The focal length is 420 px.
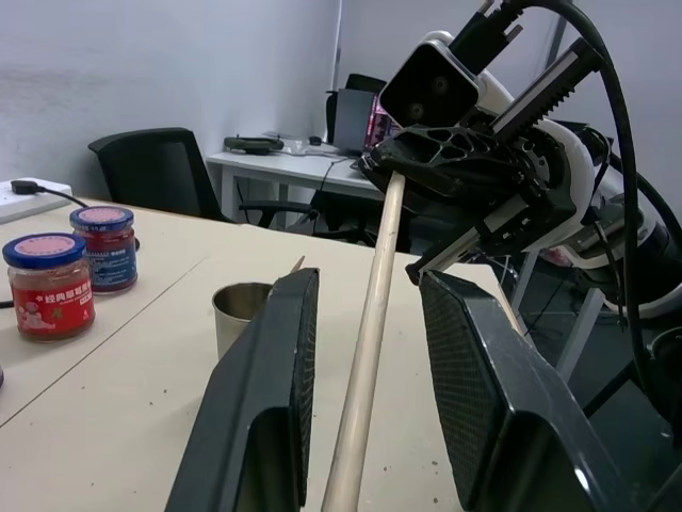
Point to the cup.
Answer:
(237,314)

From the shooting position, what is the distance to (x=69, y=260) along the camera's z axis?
366 millimetres

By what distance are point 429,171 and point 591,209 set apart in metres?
0.154

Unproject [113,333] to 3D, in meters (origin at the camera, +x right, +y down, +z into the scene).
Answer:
(-0.214, 0.072, 0.398)

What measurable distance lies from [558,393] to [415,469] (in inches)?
10.57

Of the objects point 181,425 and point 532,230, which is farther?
point 181,425

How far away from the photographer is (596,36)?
16.3cm

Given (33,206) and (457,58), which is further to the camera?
(33,206)

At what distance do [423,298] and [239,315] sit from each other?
27.1 cm

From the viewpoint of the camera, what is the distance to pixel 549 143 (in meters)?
0.190

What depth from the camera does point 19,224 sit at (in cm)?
60.9

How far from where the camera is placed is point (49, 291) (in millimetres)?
362

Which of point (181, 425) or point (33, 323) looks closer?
point (181, 425)

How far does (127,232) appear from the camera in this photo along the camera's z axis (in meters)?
0.469

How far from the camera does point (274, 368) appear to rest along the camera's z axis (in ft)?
0.205

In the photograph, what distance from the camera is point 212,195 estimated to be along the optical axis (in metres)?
1.252

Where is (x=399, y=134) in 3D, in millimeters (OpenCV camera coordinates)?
(22, -44, 151)

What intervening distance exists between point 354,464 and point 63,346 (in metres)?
0.391
